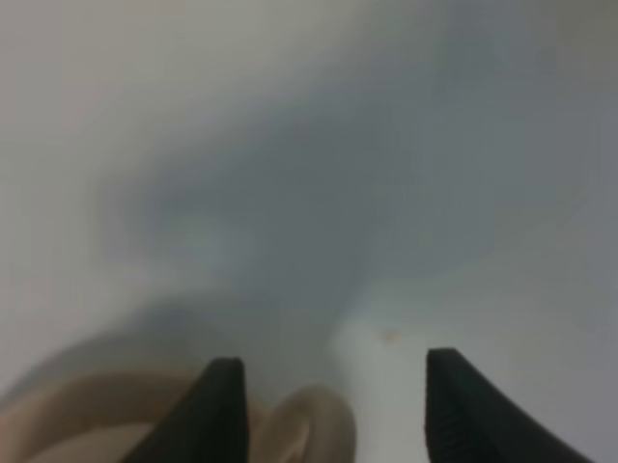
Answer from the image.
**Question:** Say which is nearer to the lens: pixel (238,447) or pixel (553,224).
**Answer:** pixel (238,447)

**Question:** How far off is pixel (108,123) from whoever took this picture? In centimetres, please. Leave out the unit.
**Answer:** 18.3

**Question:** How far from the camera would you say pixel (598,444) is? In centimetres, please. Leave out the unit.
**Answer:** 19.0

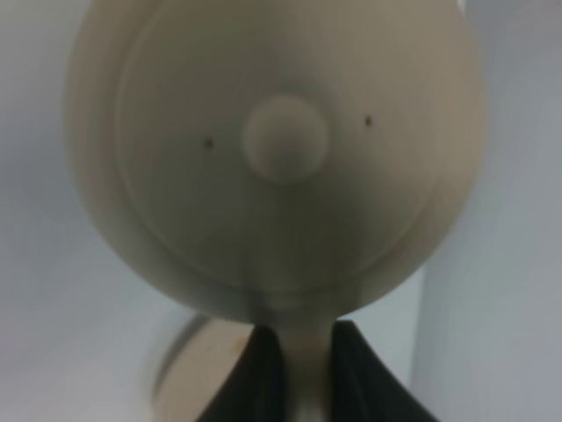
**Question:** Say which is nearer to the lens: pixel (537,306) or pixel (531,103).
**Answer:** pixel (531,103)

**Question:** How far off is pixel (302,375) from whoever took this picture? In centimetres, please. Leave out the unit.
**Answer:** 10.7

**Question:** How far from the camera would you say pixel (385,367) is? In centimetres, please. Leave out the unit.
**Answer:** 9.3

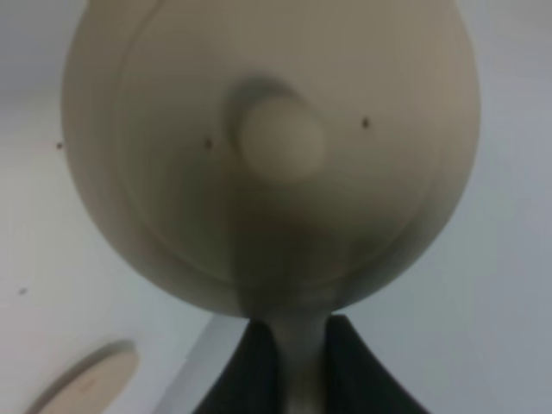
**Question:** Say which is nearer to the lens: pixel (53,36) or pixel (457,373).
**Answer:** pixel (53,36)

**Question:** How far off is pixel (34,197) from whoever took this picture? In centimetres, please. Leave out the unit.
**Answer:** 24.2

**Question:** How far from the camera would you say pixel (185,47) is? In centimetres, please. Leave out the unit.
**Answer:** 14.3

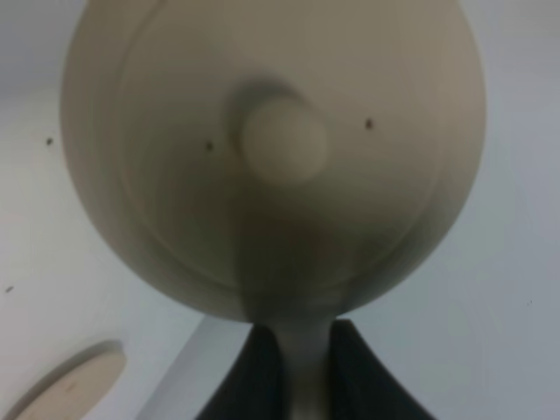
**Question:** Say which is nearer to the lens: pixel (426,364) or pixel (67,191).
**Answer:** pixel (67,191)

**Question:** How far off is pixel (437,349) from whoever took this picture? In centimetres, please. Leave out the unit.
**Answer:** 54.5

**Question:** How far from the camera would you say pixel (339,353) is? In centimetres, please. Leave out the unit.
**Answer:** 9.8

